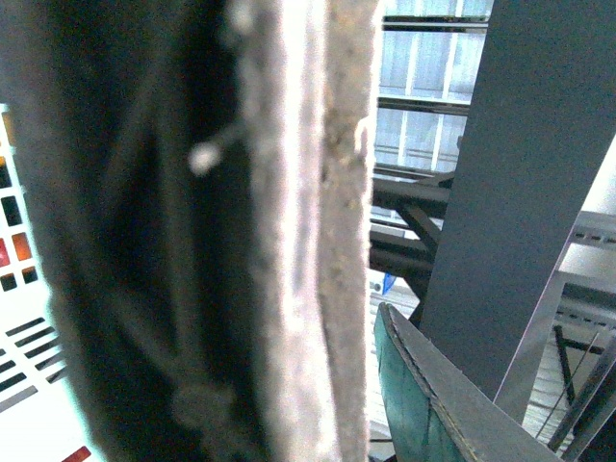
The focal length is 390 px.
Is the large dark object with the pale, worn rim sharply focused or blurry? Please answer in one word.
Blurry.
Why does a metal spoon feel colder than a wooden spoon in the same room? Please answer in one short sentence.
Metal conducts heat away from the hand faster than wood does.
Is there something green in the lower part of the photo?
Yes, there is something green.
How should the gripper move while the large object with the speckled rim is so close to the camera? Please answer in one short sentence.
It should move slowly and gently to avoid striking the object.
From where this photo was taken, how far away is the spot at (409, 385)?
Approx. 7.7 cm.
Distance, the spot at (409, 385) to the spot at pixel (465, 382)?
Approx. 1.1 cm.
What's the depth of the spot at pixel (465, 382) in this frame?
Approx. 7.0 cm.
